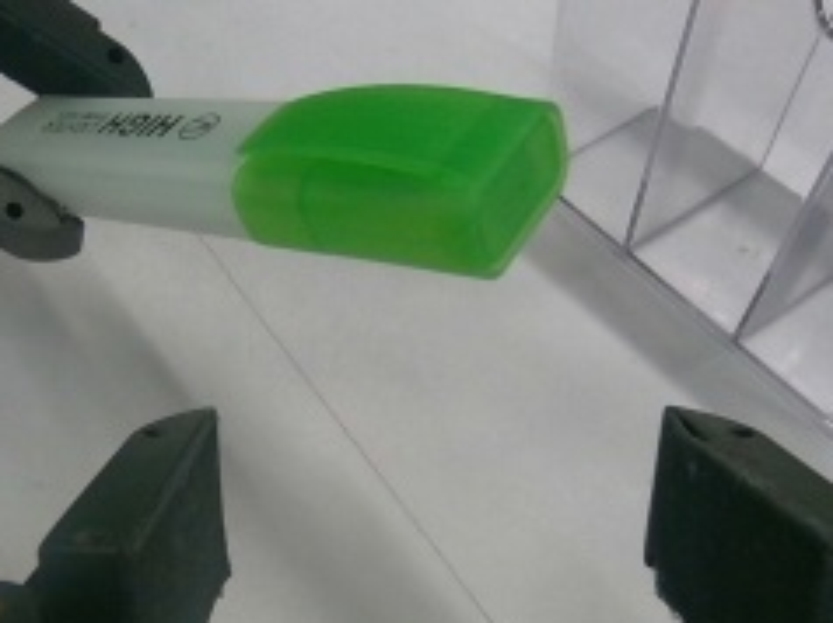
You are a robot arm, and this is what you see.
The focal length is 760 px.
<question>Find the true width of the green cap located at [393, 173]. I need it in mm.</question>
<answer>About 23 millimeters</answer>
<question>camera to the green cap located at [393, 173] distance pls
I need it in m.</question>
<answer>About 0.092 meters</answer>
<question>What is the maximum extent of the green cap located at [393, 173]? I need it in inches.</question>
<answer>About 1.7 inches</answer>
